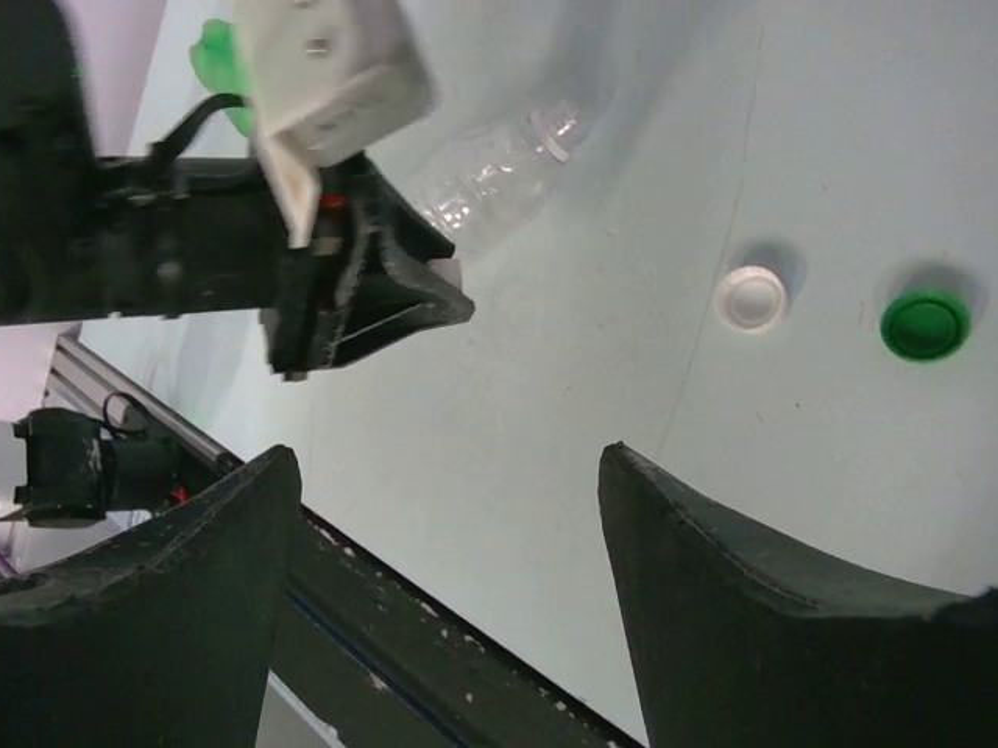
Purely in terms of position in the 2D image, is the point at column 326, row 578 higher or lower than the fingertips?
lower
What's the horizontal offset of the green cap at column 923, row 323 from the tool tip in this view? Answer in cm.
right by 19.7 cm
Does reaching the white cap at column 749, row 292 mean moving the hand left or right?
right
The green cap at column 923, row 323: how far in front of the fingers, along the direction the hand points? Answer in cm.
approximately 11.0 cm
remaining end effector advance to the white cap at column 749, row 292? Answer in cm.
approximately 15.2 cm
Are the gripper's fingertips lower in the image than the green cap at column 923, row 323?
yes
